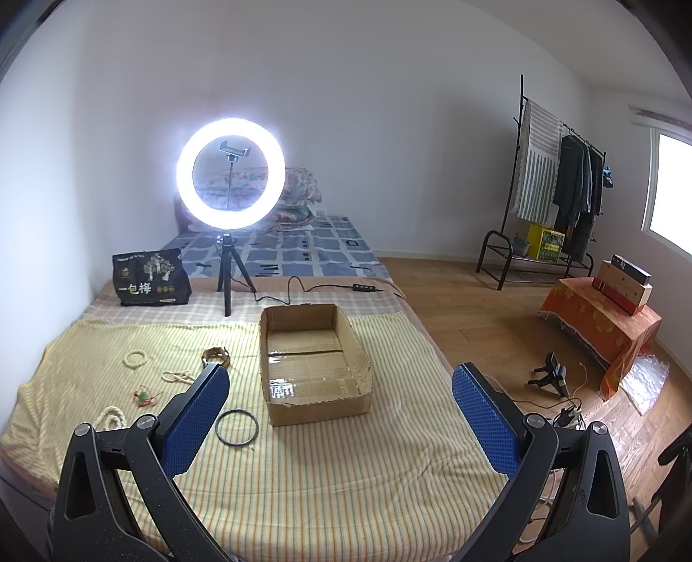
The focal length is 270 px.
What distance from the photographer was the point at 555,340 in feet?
3.82

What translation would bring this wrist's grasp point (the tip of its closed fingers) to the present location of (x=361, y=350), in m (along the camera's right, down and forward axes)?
(0.036, 0.075, 0.334)

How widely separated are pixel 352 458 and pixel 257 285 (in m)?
0.57

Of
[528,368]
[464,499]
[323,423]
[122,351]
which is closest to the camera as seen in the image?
[464,499]

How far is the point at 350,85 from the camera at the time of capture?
1.40 meters

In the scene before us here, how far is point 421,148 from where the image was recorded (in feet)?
5.49

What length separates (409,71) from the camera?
1.37 m

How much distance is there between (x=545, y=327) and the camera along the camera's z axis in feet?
4.22

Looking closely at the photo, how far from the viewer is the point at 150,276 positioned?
0.59 metres

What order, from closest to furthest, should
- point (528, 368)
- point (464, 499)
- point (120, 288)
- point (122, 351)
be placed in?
point (464, 499) < point (122, 351) < point (120, 288) < point (528, 368)

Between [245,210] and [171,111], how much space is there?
94.5 centimetres

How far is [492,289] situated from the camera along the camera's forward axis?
170.4 cm

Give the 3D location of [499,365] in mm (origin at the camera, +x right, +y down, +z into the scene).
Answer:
(701, 343, 992)

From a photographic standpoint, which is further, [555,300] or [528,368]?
[555,300]

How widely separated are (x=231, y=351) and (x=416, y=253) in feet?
5.98

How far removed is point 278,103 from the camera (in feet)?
4.59

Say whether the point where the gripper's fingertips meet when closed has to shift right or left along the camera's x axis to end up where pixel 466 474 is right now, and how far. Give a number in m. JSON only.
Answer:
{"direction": "right", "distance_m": 0.187}

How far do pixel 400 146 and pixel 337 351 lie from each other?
1.65m

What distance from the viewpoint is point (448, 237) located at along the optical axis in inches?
80.29

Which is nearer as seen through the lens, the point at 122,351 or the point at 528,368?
the point at 122,351

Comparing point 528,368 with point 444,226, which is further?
point 444,226

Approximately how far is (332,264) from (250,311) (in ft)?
1.43

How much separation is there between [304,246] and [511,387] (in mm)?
1087

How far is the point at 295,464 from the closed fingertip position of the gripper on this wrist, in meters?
0.28

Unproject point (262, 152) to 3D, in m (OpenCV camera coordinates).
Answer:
(-0.170, -0.293, 0.508)

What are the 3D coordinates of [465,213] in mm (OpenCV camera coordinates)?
(1020, -608, 1957)

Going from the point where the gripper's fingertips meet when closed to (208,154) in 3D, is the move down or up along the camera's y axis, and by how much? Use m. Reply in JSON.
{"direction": "up", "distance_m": 0.375}
